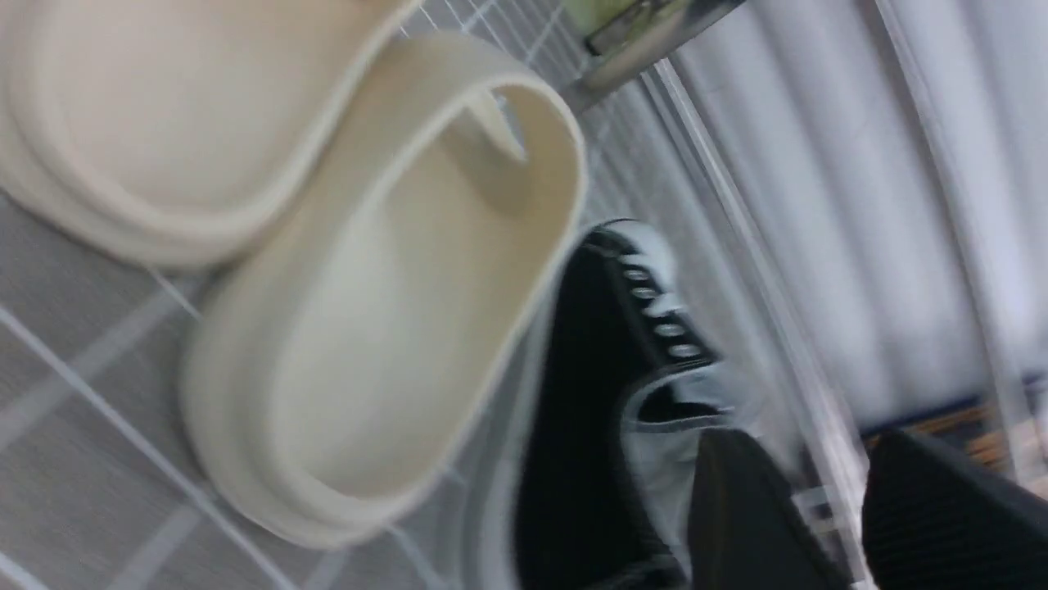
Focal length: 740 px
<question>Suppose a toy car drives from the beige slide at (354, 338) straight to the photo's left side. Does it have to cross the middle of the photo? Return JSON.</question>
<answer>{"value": "no"}</answer>
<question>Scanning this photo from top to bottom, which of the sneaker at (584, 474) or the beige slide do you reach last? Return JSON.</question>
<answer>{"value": "the sneaker"}</answer>
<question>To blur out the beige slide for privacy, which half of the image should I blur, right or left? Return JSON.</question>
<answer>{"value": "left"}</answer>
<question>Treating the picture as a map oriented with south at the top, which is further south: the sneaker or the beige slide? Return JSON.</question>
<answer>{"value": "the beige slide"}</answer>
